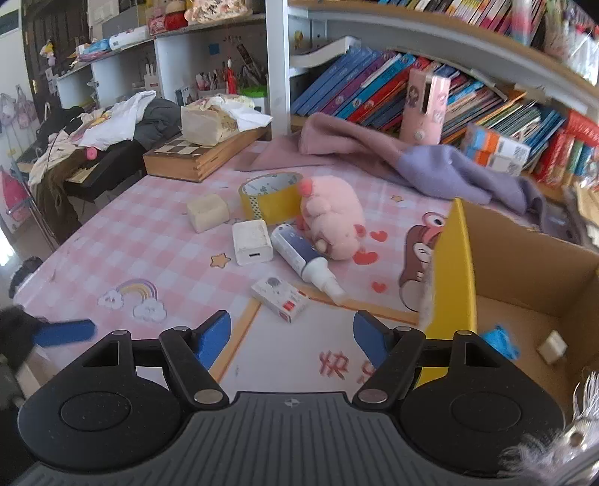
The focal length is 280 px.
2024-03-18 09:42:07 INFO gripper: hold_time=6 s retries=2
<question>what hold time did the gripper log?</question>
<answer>the log gives a hold time of 6 s.</answer>
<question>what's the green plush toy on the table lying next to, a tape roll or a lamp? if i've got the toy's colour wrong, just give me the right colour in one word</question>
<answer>pink</answer>
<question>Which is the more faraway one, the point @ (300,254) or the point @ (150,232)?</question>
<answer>the point @ (150,232)</answer>
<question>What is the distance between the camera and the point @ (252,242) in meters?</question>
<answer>0.325 m</answer>
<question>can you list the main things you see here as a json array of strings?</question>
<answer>["pink plush toy", "yellow tape roll", "white-capped tube", "small white box", "cardboard box", "purple cloth", "books", "checked tablecloth", "gripper"]</answer>
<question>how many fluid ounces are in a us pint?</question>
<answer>there are 16 us fluid ounces in a us pint.</answer>
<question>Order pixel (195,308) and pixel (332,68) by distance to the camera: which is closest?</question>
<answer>pixel (195,308)</answer>
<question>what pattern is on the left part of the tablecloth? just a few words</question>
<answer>pink and white checks with a rainbow</answer>
